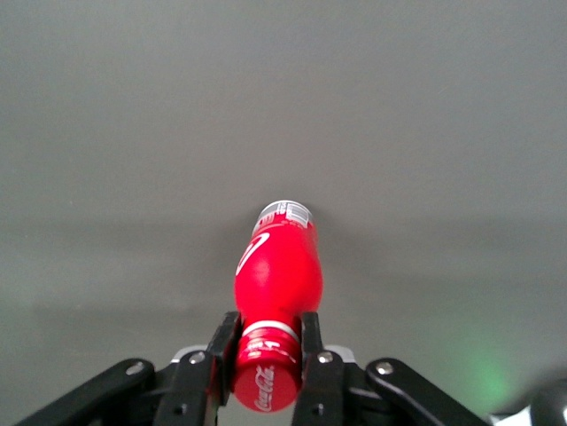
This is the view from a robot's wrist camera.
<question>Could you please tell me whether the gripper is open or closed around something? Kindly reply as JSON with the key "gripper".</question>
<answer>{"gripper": "closed around something"}</answer>
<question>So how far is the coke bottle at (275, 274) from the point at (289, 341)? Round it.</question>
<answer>approx. 4 cm</answer>
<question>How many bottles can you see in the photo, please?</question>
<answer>One bottle</answer>
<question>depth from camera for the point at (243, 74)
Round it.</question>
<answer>approx. 28 cm</answer>
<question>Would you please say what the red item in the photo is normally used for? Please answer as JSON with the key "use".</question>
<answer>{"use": "holding a soft drink"}</answer>
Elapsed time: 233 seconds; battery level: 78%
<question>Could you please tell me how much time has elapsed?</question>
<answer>233 seconds</answer>
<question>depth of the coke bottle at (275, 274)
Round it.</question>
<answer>approx. 17 cm</answer>
